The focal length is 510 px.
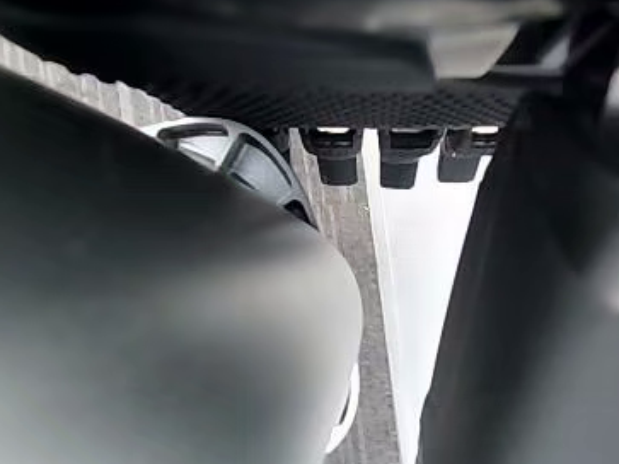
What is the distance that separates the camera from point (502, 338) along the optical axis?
5.7 centimetres

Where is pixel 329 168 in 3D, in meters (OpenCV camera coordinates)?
(0.006, -0.017, 0.135)

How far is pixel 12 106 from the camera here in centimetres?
7.9

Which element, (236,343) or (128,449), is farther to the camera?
(236,343)

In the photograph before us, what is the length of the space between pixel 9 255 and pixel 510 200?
0.204 ft

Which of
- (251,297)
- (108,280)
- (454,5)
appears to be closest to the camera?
(454,5)

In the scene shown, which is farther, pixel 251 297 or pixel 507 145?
pixel 251 297

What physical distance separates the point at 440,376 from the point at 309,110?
0.146ft

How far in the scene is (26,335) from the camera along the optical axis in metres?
0.066

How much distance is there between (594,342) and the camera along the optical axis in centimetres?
4.6

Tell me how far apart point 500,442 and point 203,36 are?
0.057 metres

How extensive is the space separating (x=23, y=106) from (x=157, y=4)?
0.035m

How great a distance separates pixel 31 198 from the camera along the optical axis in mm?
74

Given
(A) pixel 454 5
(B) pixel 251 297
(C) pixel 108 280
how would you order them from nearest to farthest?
(A) pixel 454 5
(C) pixel 108 280
(B) pixel 251 297

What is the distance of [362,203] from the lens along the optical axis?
59.8 centimetres

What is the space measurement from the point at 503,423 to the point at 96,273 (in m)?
0.058

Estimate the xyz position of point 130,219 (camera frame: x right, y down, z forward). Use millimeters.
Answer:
(-27, -2, 83)

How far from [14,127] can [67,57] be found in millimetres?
16

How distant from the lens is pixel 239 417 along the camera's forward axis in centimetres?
8.5

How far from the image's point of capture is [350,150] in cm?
12.8

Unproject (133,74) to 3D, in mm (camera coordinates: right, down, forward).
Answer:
(-22, -20, 71)

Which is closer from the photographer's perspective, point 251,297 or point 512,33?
point 512,33

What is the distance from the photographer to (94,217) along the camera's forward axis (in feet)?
0.259
